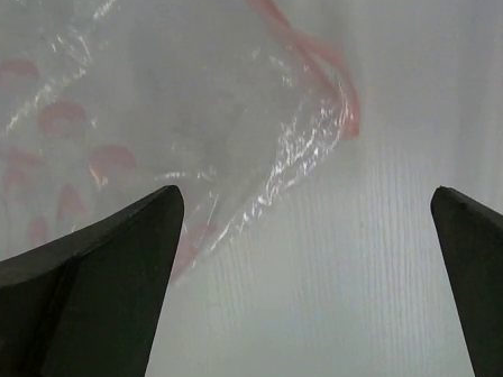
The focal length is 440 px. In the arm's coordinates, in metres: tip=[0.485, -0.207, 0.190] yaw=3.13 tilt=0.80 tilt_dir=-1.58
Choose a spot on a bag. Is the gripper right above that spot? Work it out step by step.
Bag: at (130, 66)
Spot straight below the gripper: (314, 154)
Error right in the image ≈ -0.141 m
Error up in the image ≈ 0.065 m
Image right, in the arm's axes = (cos(yaw), sin(yaw)) = (cos(3.13), sin(3.13)) = (-1.000, 0.012)
Image up, in the arm's axes = (-sin(yaw), cos(yaw)) = (-0.012, -1.000)
Move = error right × image right + error up × image up = -0.141 × (-1.000, 0.012) + 0.065 × (-0.012, -1.000) = (0.140, -0.067) m
New position = tip + move = (0.485, -0.207) + (0.140, -0.067) = (0.625, -0.274) m
Distance to move = √(0.140² + (-0.067)²) = 0.155 m
Lined up (within 0.02 m)? 0.155 ≥ 0.02, so no
